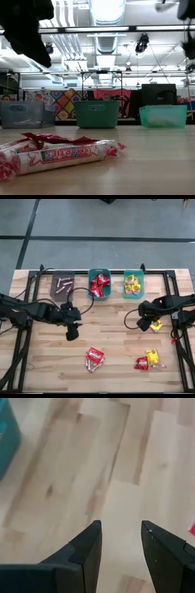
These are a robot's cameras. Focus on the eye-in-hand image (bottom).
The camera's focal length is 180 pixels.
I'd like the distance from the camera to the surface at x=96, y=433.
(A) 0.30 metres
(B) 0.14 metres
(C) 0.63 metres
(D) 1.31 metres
A
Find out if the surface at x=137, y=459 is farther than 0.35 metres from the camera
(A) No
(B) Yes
A
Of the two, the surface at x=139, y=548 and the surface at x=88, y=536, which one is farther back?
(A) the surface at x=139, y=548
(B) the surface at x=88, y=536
A
